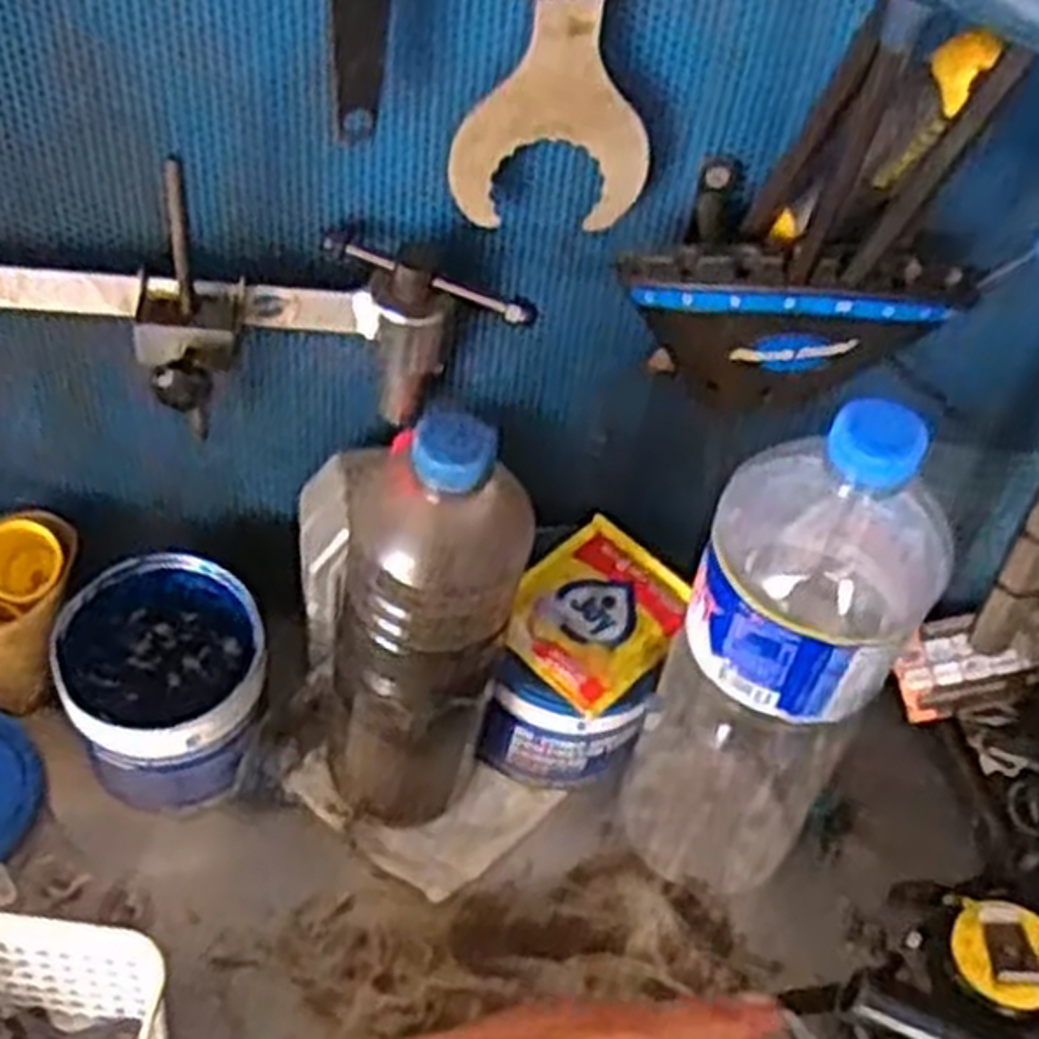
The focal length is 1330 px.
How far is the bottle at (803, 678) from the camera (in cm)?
58.0
